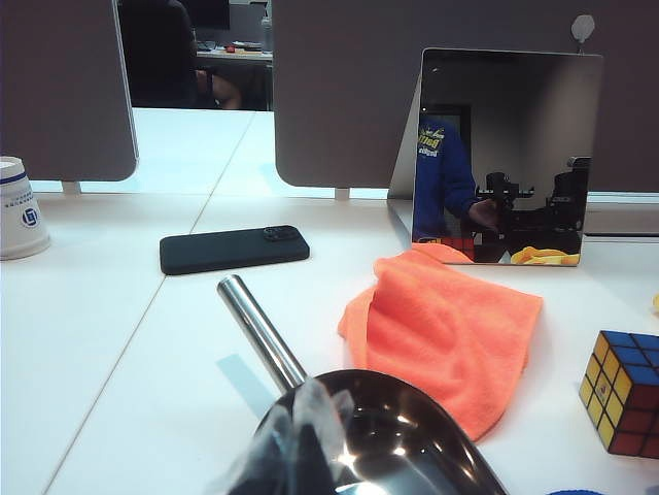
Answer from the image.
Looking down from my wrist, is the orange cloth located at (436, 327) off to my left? no
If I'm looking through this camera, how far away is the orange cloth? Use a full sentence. The estimated depth of the orange cloth from the camera is 37.8 centimeters.
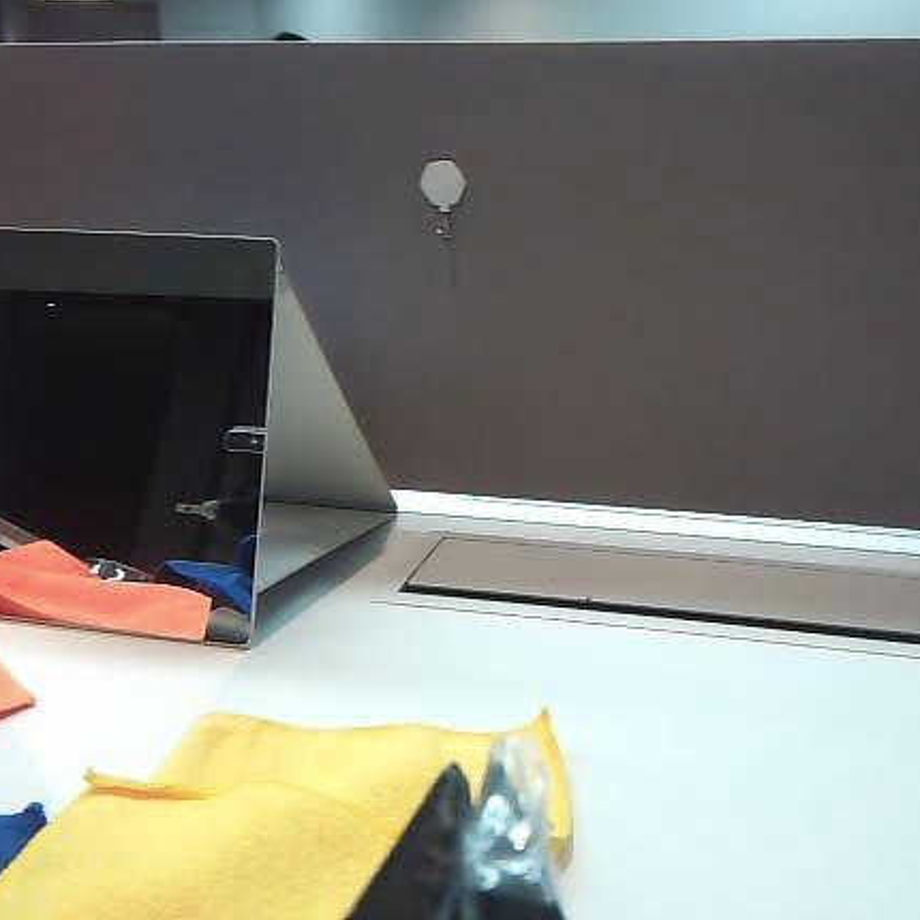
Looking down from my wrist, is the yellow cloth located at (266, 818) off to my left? yes
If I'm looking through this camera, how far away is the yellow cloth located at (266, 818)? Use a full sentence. The estimated depth of the yellow cloth located at (266, 818) from the camera is 36.6 centimeters.
